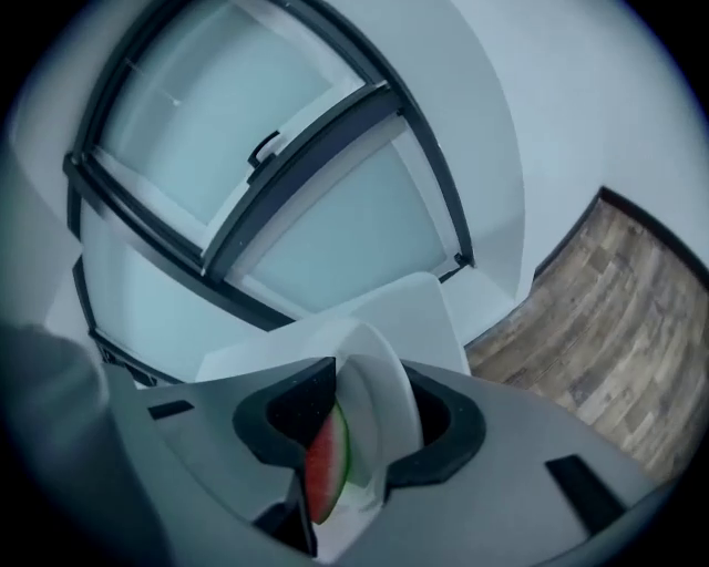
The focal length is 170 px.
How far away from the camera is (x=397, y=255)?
2.324 ft

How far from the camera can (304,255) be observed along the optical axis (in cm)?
61.2

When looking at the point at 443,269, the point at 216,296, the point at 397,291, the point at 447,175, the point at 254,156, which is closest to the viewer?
the point at 397,291

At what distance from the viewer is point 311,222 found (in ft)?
1.758

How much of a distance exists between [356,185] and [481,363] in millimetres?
851

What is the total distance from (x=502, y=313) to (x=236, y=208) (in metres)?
1.046

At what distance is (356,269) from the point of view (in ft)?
2.337

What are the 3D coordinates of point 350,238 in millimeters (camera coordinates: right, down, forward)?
(-25, -158, 609)

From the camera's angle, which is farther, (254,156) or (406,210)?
(406,210)

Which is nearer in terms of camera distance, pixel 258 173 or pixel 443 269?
pixel 258 173

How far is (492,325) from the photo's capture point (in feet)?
2.007

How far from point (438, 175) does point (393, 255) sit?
1.157ft

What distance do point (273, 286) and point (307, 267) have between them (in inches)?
7.13

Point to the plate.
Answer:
[388, 382]

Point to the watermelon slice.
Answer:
[325, 465]

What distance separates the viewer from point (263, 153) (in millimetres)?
362

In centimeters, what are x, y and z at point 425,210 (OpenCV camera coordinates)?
(26.4, -27.1, 59.1)

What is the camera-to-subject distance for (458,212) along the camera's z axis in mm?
539

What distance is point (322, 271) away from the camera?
68.1 centimetres
